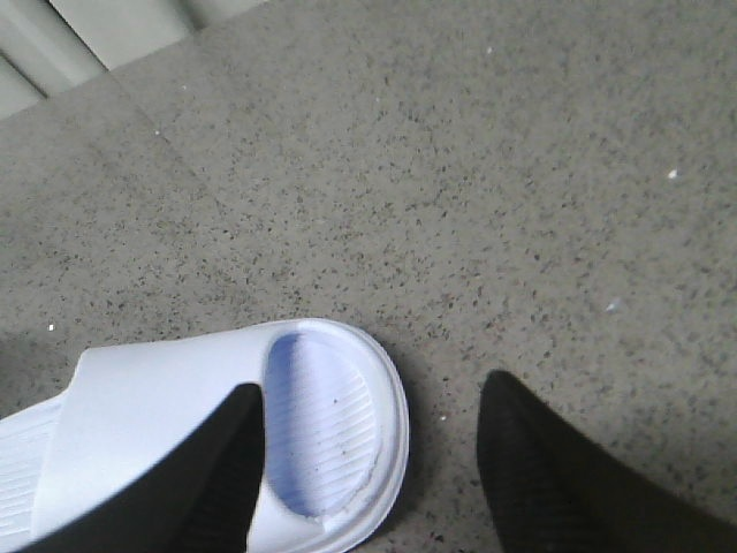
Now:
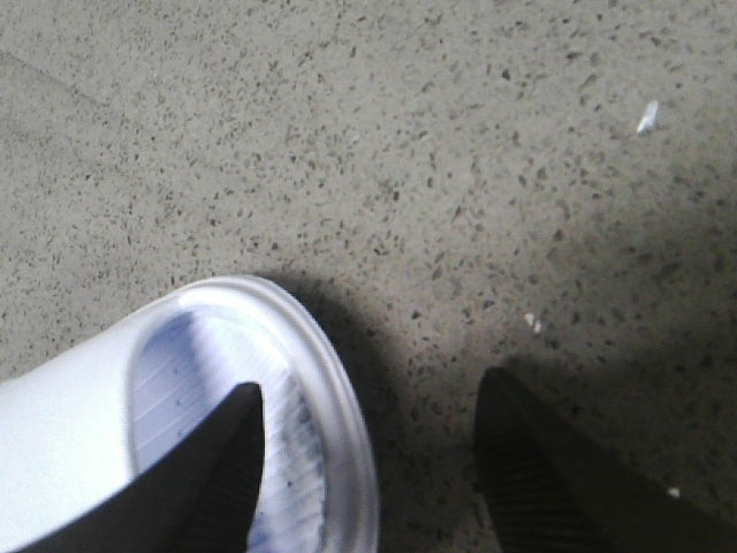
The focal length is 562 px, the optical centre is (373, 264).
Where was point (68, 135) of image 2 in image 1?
[217, 199]
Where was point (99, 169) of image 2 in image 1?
[237, 229]
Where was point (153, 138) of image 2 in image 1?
[286, 222]
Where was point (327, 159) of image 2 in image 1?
[410, 271]
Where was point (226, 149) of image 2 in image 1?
[339, 244]
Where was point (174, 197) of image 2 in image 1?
[292, 263]
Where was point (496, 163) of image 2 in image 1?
[519, 304]
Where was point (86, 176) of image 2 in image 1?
[225, 231]
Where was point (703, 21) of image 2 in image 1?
[652, 264]
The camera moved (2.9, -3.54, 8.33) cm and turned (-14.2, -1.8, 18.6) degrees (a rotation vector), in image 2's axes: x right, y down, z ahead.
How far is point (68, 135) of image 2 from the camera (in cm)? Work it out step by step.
Match in image 1: (217, 199)
Lens distortion: small
Without the rotation = (217, 199) rotated by (14.2, 1.8, -18.6) degrees = (192, 109)
Parallax in x = 192 − 68 = 124 px
Pixels from centre = 192 − 373 = -181 px
Depth = (focal length × move right − pixels from centre × move ahead) / parallax = (562 × 2.9 − (-181) × 8.33) / 124 = (1629.8 − (-1507.73)) / 124 = 3137.53 / 124 = 25.3 cm
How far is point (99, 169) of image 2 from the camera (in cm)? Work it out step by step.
Match in image 1: (237, 229)
Lens distortion: small
Without the rotation = (237, 229) rotated by (14.2, 1.8, -18.6) degrees = (224, 132)
Parallax in x = 224 − 99 = 125 px
Pixels from centre = 224 − 373 = -149 px
Depth = (focal length × move right − pixels from centre × move ahead) / parallax = (562 × 2.9 − (-149) × 8.33) / 125 = (1629.8 − (-1241.17)) / 125 = 2870.97 / 125 = 23.0 cm
